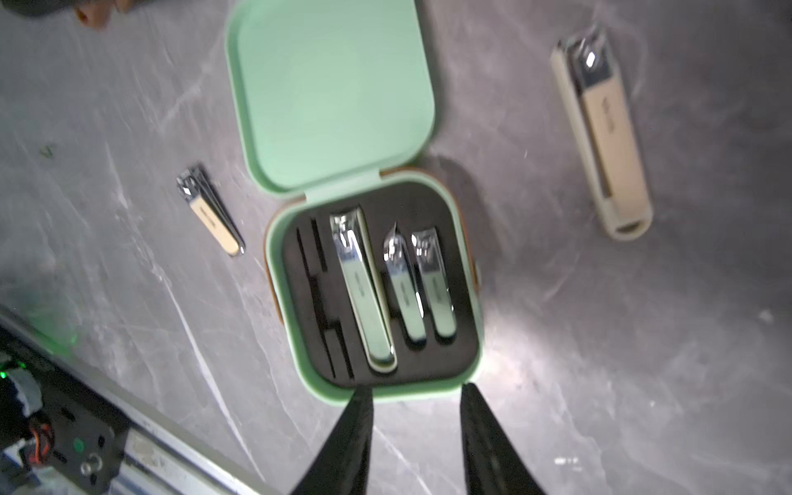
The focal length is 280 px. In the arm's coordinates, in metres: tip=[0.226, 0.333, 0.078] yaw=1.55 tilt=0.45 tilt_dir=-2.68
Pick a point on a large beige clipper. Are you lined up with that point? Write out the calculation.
Large beige clipper: at (600, 128)
Where the gripper would land: (423, 338)
Error right in the picture: about 0.076 m
Error up in the picture: about 0.096 m
Picture right, in the arm's axes = (cos(yaw), sin(yaw)) = (cos(1.55), sin(1.55)) = (0.021, 1.000)
Picture up, in the arm's axes = (-sin(yaw), cos(yaw)) = (-1.000, 0.021)
Move = error right * picture right + error up * picture up = 0.076 * (0.021, 1.000) + 0.096 * (-1.000, 0.021) = (-0.094, 0.078) m
New position = tip + move = (0.226, 0.333) + (-0.094, 0.078) = (0.132, 0.411) m
Distance to move = sqrt((-0.094)^2 + 0.078^2) = 0.122 m
Lined up (within 0.02 m)? 0.122 >= 0.02, so no
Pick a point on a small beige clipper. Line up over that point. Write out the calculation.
Small beige clipper: at (209, 209)
Where the gripper would land: (423, 338)
Error right in the picture: about -0.134 m
Error up in the picture: about 0.064 m
Picture right, in the arm's axes = (cos(yaw), sin(yaw)) = (cos(1.55), sin(1.55)) = (0.021, 1.000)
Picture up, in the arm's axes = (-sin(yaw), cos(yaw)) = (-1.000, 0.021)
Move = error right * picture right + error up * picture up = -0.134 * (0.021, 1.000) + 0.064 * (-1.000, 0.021) = (-0.067, -0.133) m
New position = tip + move = (0.226, 0.333) + (-0.067, -0.133) = (0.159, 0.200) m
Distance to move = sqrt((-0.067)^2 + (-0.133)^2) = 0.149 m
Already lined up (within 0.02 m)? 0.149 >= 0.02, so no
